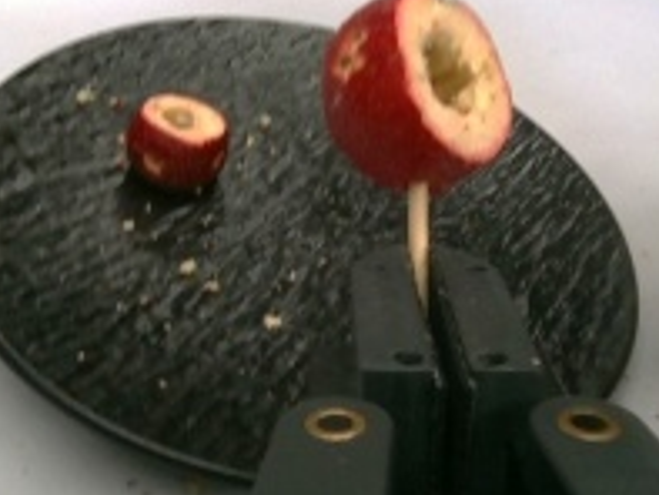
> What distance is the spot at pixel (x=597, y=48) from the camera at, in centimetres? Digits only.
40.7
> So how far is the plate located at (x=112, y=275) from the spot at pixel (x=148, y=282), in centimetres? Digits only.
1.0
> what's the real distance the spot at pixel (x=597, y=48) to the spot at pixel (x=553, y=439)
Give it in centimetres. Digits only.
38.6
